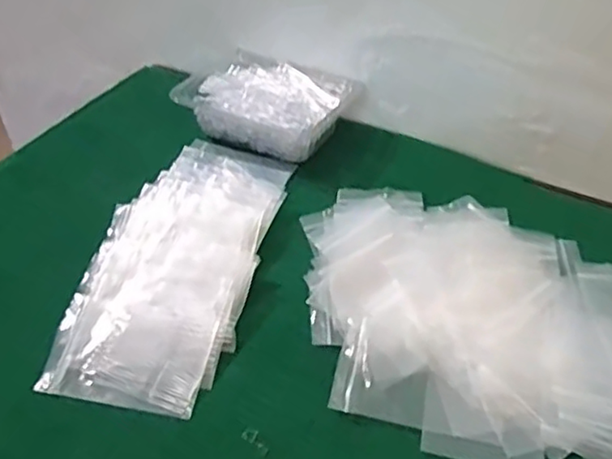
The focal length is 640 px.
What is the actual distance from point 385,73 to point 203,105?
19.6 cm

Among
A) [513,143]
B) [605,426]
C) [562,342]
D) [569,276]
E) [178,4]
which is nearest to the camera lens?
[605,426]

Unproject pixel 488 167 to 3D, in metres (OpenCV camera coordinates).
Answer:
(0.187, -0.064, 0.651)

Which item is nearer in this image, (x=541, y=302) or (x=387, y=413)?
(x=387, y=413)

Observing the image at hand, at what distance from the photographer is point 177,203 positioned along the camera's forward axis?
58.8 cm

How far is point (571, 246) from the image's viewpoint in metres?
0.56

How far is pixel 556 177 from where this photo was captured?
0.63 metres

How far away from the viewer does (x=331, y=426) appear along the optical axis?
1.465 feet

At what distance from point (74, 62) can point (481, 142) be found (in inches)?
31.81

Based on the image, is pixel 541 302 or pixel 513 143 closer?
pixel 541 302

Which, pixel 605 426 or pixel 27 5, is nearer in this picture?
pixel 605 426

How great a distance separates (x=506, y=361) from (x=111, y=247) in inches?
13.12

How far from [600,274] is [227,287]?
1.018 feet

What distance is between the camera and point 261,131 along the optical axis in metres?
0.65

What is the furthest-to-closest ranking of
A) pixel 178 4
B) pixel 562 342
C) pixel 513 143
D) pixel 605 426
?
pixel 178 4 → pixel 513 143 → pixel 562 342 → pixel 605 426

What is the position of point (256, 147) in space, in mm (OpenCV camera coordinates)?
(-52, -86, 670)

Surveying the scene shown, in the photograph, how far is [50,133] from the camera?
28.24 inches

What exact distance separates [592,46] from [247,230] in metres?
0.36

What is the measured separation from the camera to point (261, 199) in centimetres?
59.9

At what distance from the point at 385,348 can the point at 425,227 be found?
0.12 meters

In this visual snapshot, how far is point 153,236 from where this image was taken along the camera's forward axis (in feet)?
1.82

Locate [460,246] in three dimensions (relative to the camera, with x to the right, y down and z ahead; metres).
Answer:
(0.130, 0.014, 0.536)

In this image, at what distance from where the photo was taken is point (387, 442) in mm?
435
